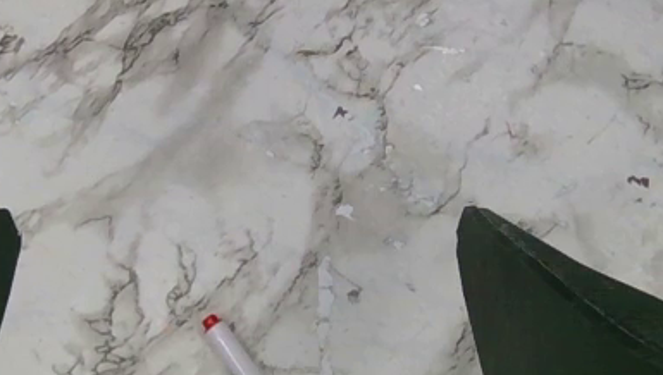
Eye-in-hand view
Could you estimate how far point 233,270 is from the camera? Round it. About 13 inches
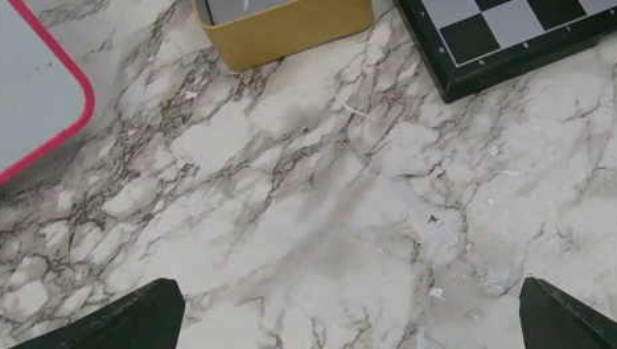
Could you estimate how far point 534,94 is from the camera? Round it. About 15 inches
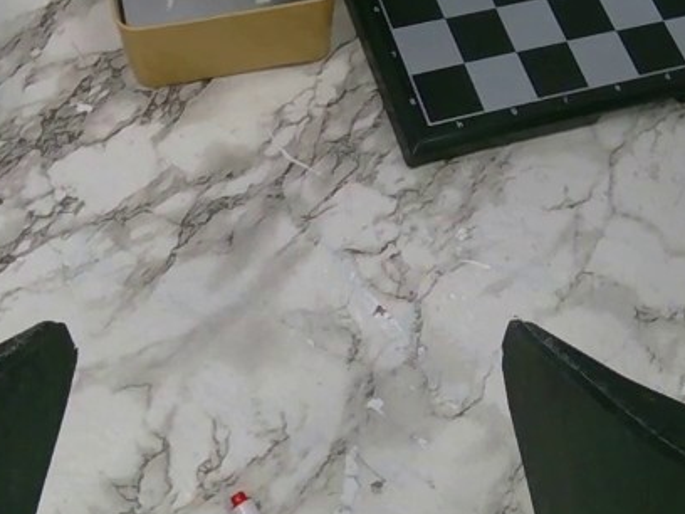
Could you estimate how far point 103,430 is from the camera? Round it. About 13 inches
